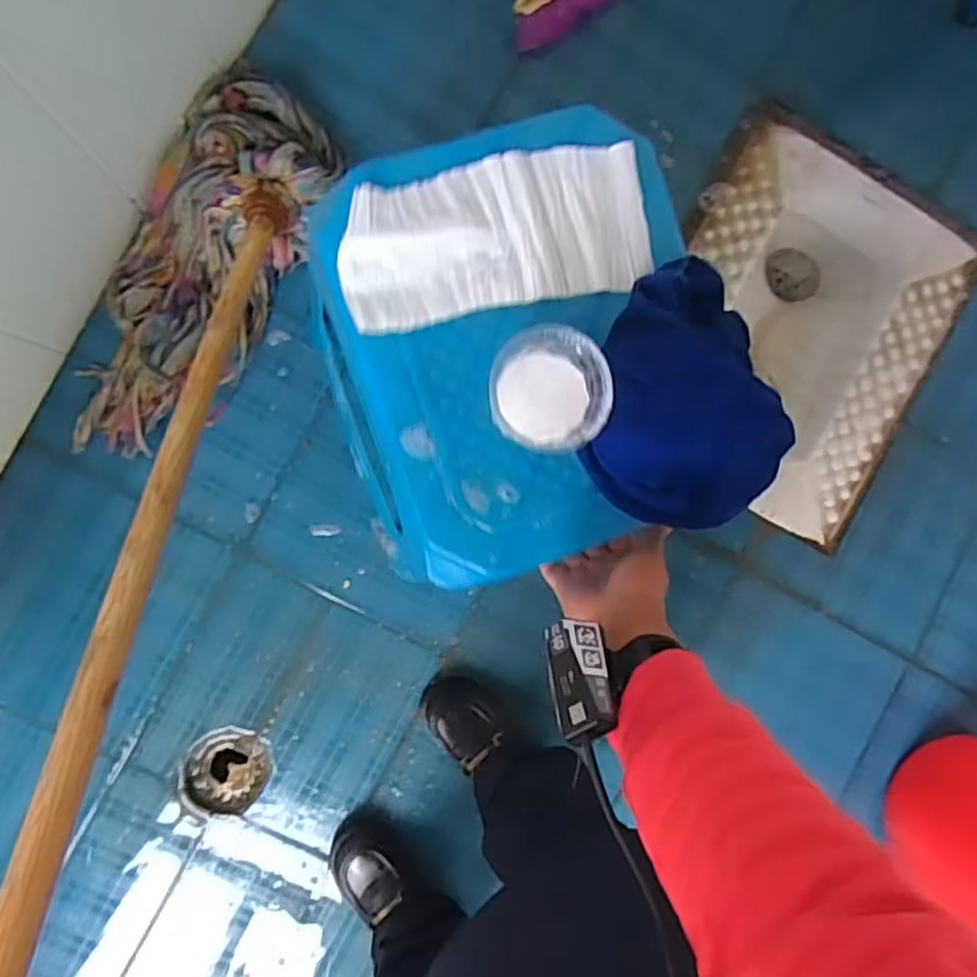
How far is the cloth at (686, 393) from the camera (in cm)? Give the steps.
Endpoints: (692, 255), (692, 531)
Physical size ≈ 18.3 cm
Apparent size = 531 - 255 = 276 px
Focal length ≈ 690 px
Distance from the camera = focal length * physical size / apparent size = 690 * 18.3 / 276 = 45.8 cm
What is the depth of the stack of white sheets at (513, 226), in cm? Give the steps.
Endpoints: (336, 265), (643, 207)
Physical size ≈ 21.0 cm
Apparent size = sqrt((643 - 336)^2 + (265 - 207)^2) = 312 px
Distance from the camera = focal length * physical size / apparent size = 690 * 21.0 / 312 = 46.4 cm
